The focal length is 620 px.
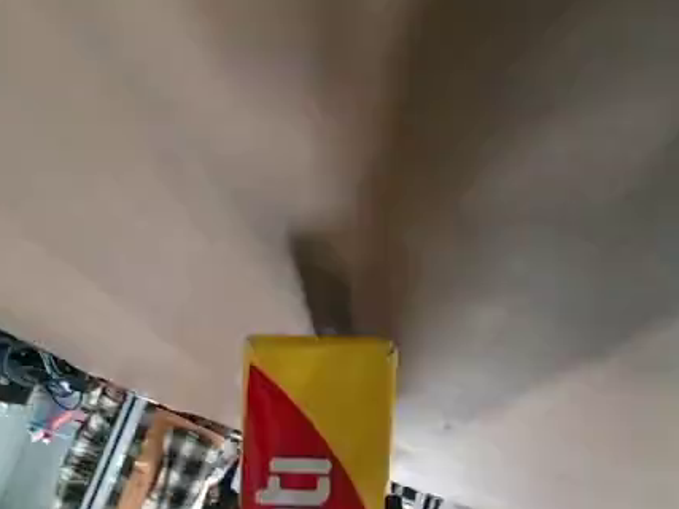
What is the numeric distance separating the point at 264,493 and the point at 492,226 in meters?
0.069

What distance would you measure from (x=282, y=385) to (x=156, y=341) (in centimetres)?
28.9

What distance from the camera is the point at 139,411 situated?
150.6cm

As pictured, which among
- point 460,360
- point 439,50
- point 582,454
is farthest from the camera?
point 582,454

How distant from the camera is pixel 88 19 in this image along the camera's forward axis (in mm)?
86

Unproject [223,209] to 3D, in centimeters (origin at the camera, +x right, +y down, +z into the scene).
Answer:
(-2.5, -1.0, 13.5)

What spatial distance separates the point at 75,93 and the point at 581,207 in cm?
8.4

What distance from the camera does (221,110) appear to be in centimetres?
9.6

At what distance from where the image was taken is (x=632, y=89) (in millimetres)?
64

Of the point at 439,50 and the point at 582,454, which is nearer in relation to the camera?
the point at 439,50

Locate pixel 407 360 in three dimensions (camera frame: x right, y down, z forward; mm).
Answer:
(23, 36, 208)

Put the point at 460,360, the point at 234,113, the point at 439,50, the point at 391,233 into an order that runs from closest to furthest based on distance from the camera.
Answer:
the point at 439,50
the point at 234,113
the point at 391,233
the point at 460,360

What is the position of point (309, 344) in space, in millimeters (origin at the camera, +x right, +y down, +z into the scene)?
(-6, 19, 127)

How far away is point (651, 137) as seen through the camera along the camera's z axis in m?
0.069

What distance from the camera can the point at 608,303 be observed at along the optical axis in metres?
0.112

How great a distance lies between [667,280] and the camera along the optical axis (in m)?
0.097

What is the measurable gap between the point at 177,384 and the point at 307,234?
62.2cm

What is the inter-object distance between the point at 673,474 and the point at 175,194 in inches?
8.89

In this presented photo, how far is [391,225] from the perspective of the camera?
11.3 centimetres

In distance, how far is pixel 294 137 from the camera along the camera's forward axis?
0.315 ft

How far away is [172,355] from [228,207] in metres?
0.329

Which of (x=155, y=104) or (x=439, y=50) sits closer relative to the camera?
(x=439, y=50)

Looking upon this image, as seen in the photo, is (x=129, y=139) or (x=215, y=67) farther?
(x=129, y=139)
